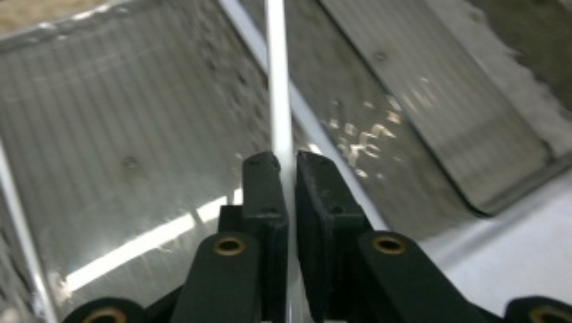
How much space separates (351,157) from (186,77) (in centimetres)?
12.5

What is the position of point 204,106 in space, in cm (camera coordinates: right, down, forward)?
(-5.6, -3.8, 26.0)

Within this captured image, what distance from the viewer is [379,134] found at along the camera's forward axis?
219 mm

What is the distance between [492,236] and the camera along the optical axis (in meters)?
0.267

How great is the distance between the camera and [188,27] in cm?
26.4

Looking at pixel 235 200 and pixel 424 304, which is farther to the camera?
pixel 235 200

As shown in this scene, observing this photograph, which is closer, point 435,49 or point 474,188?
point 474,188

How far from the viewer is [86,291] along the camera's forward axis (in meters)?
0.201

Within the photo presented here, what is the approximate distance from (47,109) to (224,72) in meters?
0.118

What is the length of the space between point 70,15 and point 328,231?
28.0 centimetres

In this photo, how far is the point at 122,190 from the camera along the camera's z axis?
0.745 ft

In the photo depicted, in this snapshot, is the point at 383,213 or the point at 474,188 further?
the point at 474,188

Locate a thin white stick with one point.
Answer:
(276, 57)

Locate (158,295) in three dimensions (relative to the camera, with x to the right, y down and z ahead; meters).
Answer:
(-0.070, 0.074, 0.208)

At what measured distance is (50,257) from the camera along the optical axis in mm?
204

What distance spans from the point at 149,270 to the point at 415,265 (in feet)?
0.595

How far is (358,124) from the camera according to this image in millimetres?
233

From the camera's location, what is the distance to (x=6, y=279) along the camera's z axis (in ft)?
0.570
